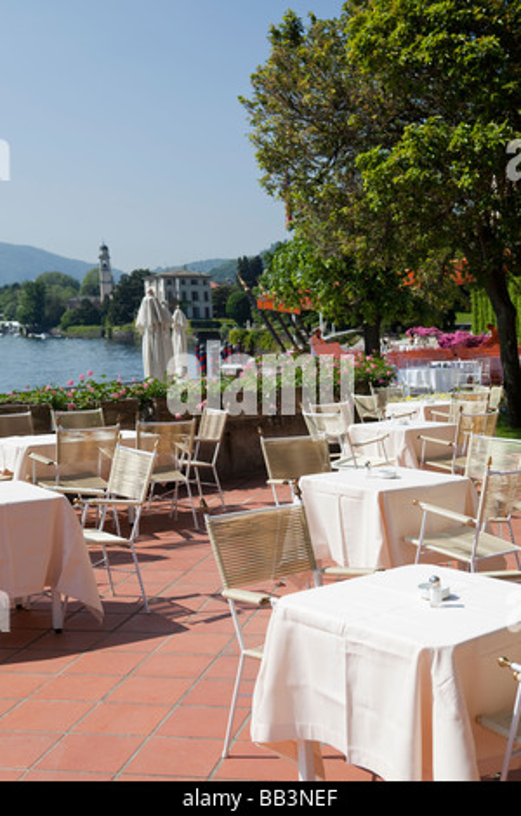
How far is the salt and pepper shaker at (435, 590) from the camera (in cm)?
259.8
